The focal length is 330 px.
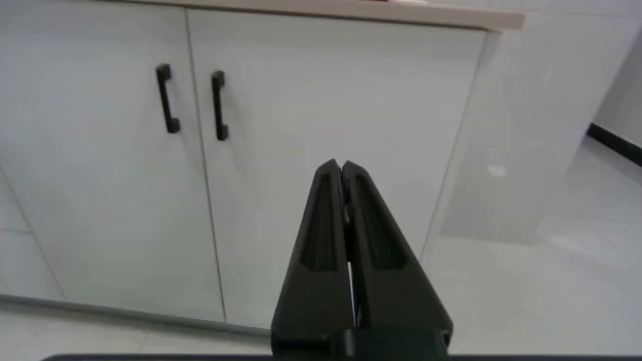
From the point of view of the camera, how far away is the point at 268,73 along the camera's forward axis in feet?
1.484

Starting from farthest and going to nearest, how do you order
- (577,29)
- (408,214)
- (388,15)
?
(577,29), (408,214), (388,15)

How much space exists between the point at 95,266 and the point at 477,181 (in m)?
1.167

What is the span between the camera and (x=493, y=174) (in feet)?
3.697

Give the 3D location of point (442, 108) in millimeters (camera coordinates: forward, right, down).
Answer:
(450, 173, -99)

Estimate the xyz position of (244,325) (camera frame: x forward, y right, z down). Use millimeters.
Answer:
(784, -180, 353)

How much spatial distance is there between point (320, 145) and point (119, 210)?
42.5 cm

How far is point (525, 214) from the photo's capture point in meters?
1.198

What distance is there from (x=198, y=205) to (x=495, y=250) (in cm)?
98.4

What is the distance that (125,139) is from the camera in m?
0.539

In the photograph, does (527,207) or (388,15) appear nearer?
(388,15)

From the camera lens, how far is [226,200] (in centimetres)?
58.1

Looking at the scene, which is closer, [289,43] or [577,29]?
[289,43]

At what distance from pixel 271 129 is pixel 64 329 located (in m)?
0.745

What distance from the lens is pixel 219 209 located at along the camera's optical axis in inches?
23.38

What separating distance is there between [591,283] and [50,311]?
1531mm

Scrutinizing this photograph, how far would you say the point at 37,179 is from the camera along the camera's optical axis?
0.616 metres

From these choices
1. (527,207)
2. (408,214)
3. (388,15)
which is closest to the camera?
(388,15)

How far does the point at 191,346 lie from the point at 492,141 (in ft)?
3.474

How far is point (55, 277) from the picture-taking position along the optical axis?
0.781 metres

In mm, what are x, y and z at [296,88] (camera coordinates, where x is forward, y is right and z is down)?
(459, -31, -129)

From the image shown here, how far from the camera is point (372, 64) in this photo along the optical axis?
429mm

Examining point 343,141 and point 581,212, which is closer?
point 343,141
